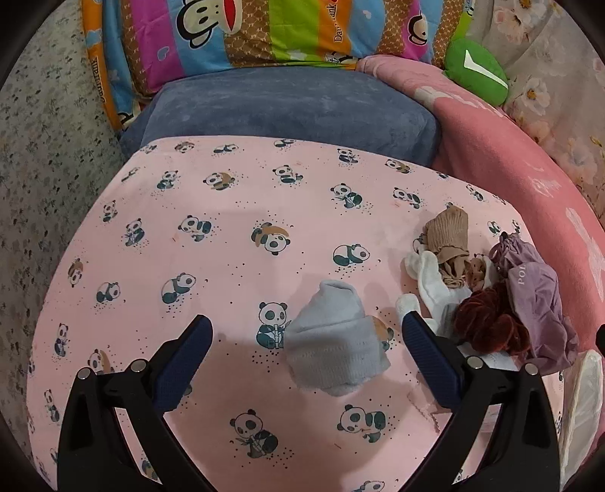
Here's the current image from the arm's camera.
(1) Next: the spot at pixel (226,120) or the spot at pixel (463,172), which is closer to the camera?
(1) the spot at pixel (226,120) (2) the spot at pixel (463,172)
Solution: 1
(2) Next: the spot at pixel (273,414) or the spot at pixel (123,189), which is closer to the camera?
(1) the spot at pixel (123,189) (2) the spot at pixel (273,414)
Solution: 2
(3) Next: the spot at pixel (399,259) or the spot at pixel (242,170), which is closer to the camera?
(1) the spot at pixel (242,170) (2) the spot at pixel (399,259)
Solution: 2
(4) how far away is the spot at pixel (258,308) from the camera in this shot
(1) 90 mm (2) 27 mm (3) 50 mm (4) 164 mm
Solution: 4
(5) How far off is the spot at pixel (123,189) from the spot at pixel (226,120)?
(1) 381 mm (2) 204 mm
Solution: 2
